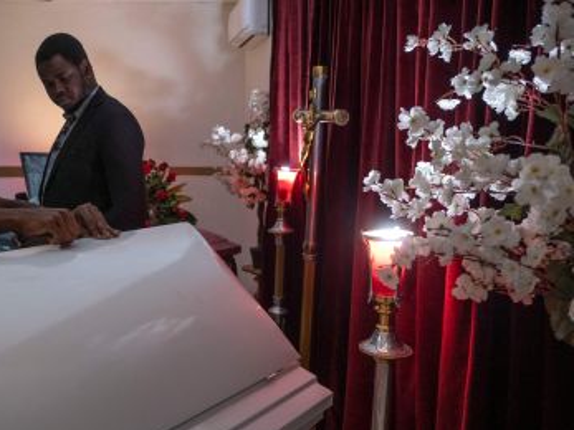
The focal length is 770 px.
what depth is the floral arrangement located at (245, 152) at
No need to be exact.
3.9 meters
Check whether the tall candle holder located at (280, 242) lies at a greater depth than the lit candle located at (382, 257). Yes or no?
Yes
If you measured straight from the tall candle holder located at (280, 242) to the floral arrangement located at (245, 152) with a ruler, what would you get? No need to be exact.
0.6 meters
which is deeper the surface at (65, 358) or the surface at (463, 169)
The surface at (463, 169)
quick q: the surface at (502, 90) under 0.9 meters from the cam? Yes or no?
No
Determine the distance from the surface at (502, 90) to the lit candle located at (382, 257). No need to be exact.
0.7 meters
Find the distance between the surface at (131, 326) and the camera. No need to be exact.
1.5 meters
